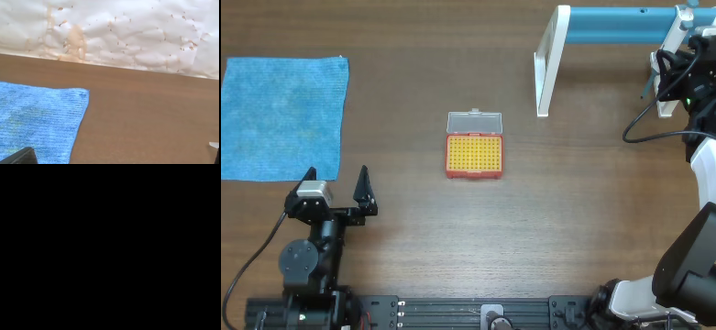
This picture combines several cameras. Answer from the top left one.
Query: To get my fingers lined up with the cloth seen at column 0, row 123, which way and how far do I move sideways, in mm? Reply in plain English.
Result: To be in line with the cloth seen at column 0, row 123, the fingertips should slide 226 mm left.
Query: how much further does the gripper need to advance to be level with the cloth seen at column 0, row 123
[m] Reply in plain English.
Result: The cloth seen at column 0, row 123 lies ahead of the gripper tips, along the gripper axis, by 0.178 m.
